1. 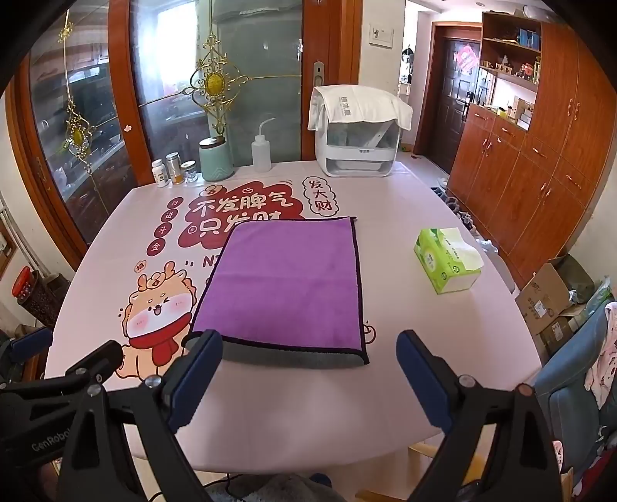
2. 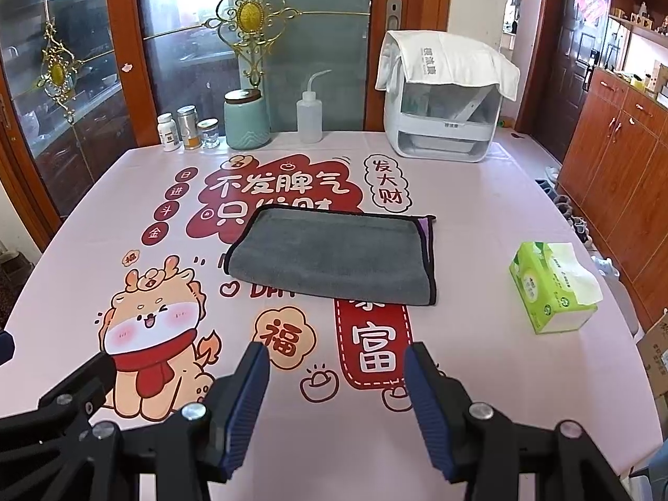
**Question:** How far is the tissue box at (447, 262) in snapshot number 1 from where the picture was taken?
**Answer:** 39.8 centimetres

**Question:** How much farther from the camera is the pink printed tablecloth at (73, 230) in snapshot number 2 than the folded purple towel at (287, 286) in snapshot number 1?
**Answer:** 11.1 centimetres

